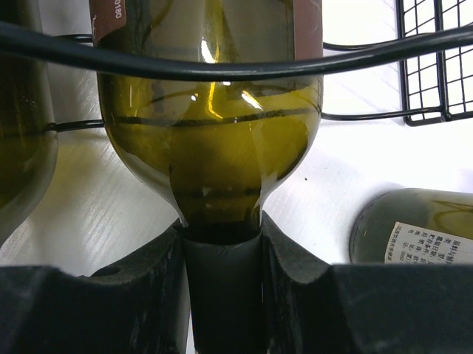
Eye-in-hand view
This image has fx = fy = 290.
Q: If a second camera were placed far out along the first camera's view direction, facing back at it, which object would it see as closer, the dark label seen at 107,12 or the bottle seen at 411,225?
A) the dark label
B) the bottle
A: B
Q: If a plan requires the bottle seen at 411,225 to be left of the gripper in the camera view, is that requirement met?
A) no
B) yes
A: A
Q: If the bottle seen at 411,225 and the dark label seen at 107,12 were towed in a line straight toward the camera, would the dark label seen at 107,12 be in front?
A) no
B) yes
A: B
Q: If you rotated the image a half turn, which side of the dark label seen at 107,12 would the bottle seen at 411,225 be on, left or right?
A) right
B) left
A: B
